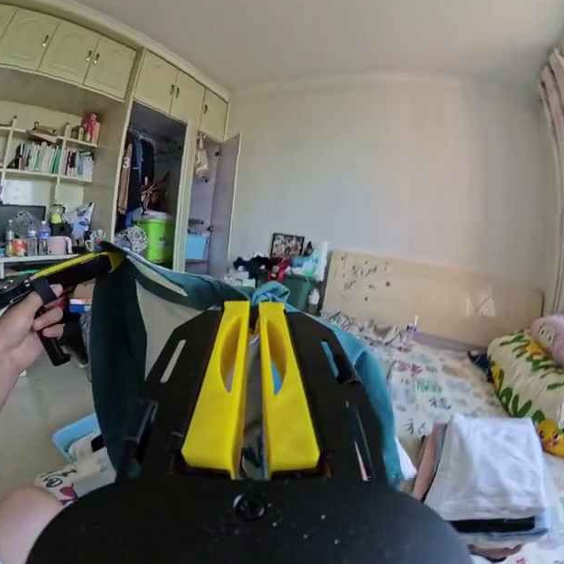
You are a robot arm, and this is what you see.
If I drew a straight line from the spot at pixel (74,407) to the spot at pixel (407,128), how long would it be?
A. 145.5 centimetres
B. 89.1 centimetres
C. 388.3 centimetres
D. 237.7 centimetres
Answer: C. 388.3 centimetres
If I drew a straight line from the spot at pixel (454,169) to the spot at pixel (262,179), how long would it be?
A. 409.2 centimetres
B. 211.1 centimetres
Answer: B. 211.1 centimetres
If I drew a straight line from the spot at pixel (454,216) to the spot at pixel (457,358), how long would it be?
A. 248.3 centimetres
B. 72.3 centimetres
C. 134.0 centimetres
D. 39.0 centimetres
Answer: C. 134.0 centimetres
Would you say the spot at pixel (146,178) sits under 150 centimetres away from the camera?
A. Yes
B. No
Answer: B. No
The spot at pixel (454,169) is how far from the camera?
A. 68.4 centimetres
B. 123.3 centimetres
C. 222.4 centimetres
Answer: C. 222.4 centimetres
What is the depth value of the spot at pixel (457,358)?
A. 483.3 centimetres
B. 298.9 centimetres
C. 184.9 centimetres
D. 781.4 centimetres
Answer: C. 184.9 centimetres
